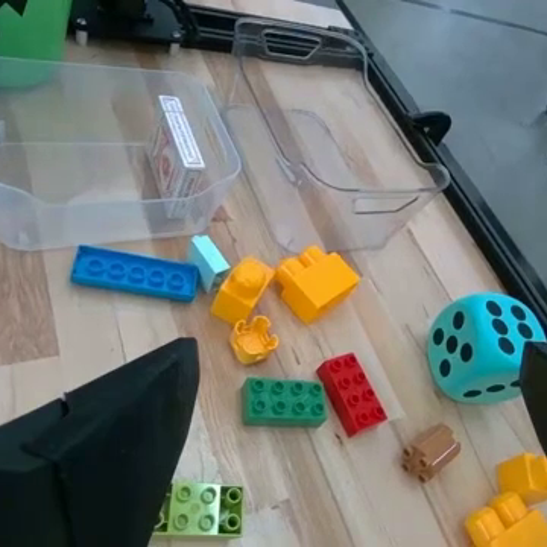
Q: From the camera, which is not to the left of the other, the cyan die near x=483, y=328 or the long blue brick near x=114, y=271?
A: The cyan die.
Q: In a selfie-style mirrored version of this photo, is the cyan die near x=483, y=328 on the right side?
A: No.
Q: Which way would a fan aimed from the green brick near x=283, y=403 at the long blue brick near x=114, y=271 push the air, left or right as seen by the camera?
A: Left.
